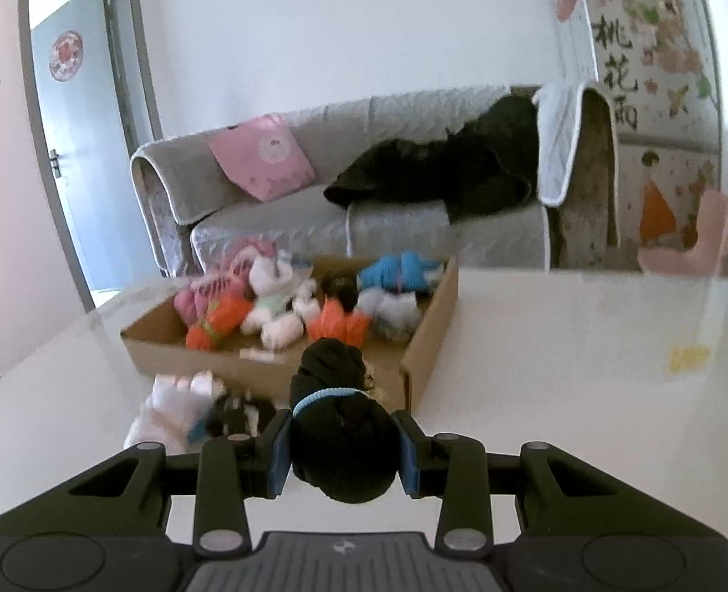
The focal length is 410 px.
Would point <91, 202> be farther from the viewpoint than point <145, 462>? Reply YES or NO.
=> YES
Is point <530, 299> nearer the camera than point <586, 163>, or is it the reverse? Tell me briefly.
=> Pretty sure it's point <530, 299>.
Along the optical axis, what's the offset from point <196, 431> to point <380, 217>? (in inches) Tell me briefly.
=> My estimate is 36.2 inches.
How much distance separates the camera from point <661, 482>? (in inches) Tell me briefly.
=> It's about 7.8 inches away.
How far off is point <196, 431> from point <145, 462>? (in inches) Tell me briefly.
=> About 9.2 inches.
